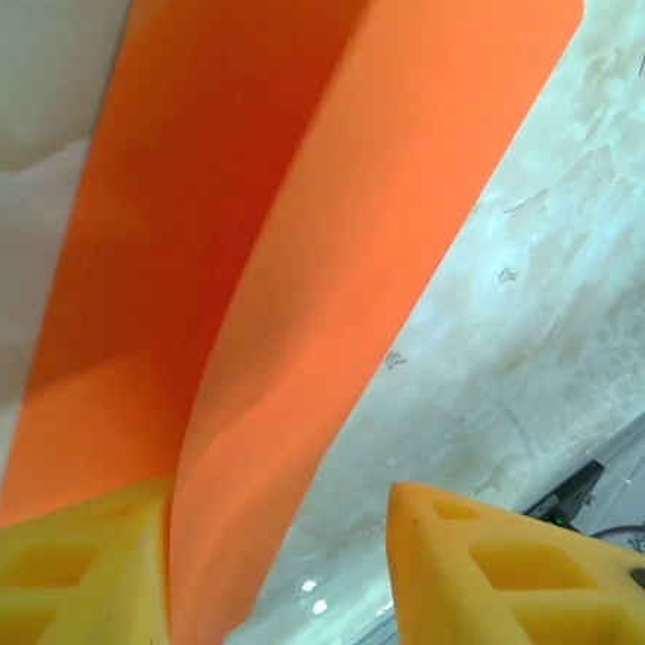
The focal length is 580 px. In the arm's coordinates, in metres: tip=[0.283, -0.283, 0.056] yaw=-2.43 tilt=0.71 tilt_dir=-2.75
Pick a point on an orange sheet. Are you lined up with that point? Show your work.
Orange sheet: pixel (318, 99)
Going straight down, the gripper lands at: (188, 398)
Gap right in the image ≈ 0.031 m
Gap up in the image ≈ 0.051 m
Image right, in the arm's axes = (cos(yaw), sin(yaw)) = (cos(-2.43), sin(-2.43)) = (-0.757, -0.653)
Image up, in the arm's axes = (-sin(yaw), cos(yaw)) = (0.653, -0.757)
Move = gap right × image right + gap up × image up = 0.031 × (-0.757, -0.653) + 0.051 × (0.653, -0.757) = (0.010, -0.059) m
Goal = tip + move = (0.283, -0.283) + (0.010, -0.059) = (0.293, -0.342) m
Length of the move = √(0.010² + (-0.059)²) = 0.060 m
Lined up (within 0.02 m)? 0.060 ≥ 0.02, so no
